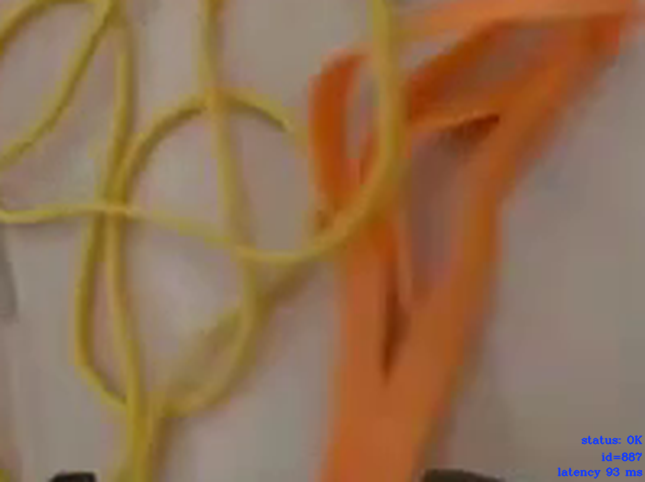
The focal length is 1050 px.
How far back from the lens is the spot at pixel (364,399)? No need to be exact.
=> 14 centimeters
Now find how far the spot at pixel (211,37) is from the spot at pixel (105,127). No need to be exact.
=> 2 centimeters
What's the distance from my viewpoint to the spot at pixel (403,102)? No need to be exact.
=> 14 centimeters
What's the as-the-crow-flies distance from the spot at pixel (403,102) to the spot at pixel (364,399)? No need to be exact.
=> 4 centimeters
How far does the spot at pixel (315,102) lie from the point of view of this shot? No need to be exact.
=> 15 centimeters
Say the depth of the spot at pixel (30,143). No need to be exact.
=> 16 centimeters
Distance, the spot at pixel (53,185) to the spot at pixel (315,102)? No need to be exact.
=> 4 centimeters
